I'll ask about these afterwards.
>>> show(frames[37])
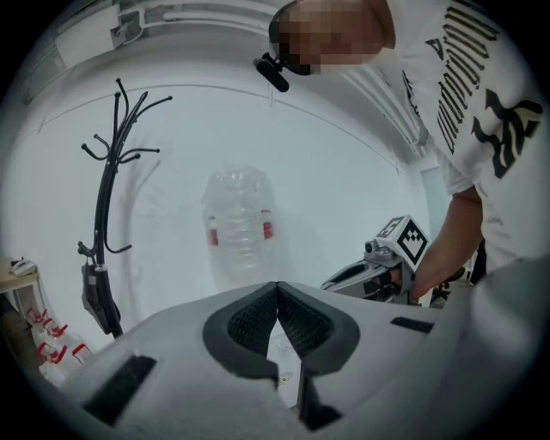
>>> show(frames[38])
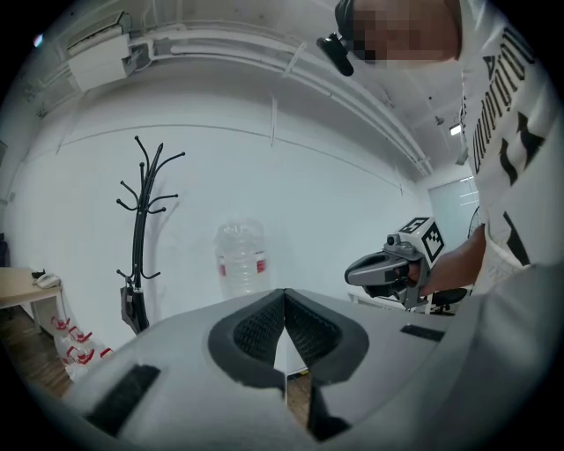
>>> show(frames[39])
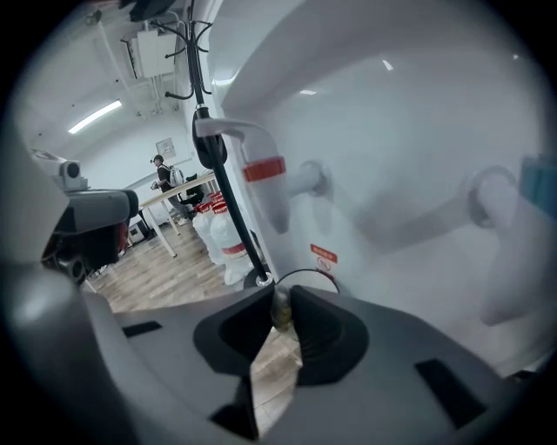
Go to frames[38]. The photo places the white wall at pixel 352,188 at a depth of 54.6 in.
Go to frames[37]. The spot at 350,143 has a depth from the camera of 48.1 in.
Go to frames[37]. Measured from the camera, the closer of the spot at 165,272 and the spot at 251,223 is the spot at 251,223.
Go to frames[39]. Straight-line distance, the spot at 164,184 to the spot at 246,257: 116.8 in.
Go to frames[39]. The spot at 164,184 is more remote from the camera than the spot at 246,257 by 56.0 in.
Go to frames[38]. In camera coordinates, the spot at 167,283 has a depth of 24.8 in.
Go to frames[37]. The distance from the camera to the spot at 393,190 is 67.2 in.
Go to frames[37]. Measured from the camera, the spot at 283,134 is 32.8 in away.
